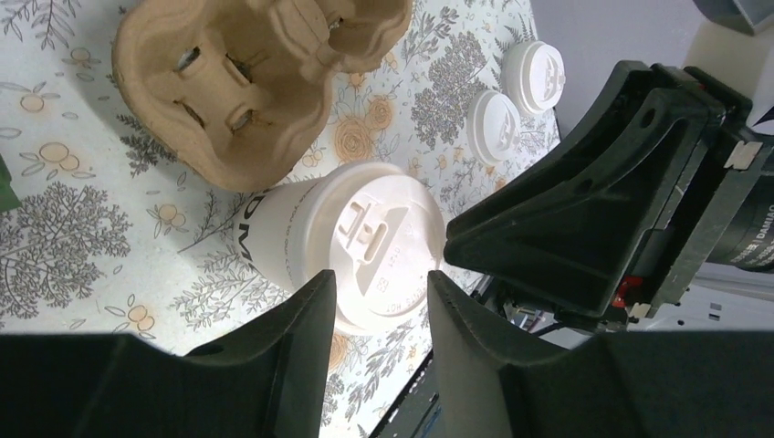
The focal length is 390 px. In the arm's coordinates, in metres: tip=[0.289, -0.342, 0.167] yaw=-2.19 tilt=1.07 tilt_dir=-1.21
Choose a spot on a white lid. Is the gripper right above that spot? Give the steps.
White lid: at (493, 114)
Spot straight below the gripper: (282, 253)
Offset right in the picture ≈ 0.305 m
Offset up in the picture ≈ 0.127 m
Picture right, in the arm's axes = (cos(yaw), sin(yaw)) = (cos(-2.19), sin(-2.19)) = (-0.580, -0.814)
Picture up, in the arm's axes = (-sin(yaw), cos(yaw)) = (0.814, -0.580)
Move = offset right × picture right + offset up × picture up = 0.305 × (-0.580, -0.814) + 0.127 × (0.814, -0.580) = (-0.074, -0.322) m
Target = tip + move = (0.289, -0.342) + (-0.074, -0.322) = (0.215, -0.664) m
Distance to move = √((-0.074)² + (-0.322)²) = 0.330 m
Lined up (within 0.02 m)? 0.330 ≥ 0.02, so no
